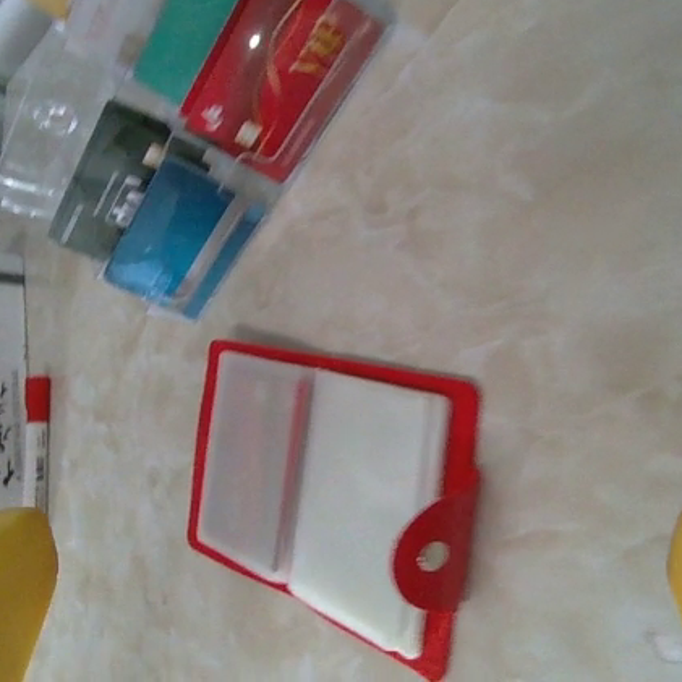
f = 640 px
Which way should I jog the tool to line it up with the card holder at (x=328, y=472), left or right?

left

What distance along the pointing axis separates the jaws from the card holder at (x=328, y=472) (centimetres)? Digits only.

14.0

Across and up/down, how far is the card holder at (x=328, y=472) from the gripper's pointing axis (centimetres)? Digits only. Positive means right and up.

[-1.3, -10.8]

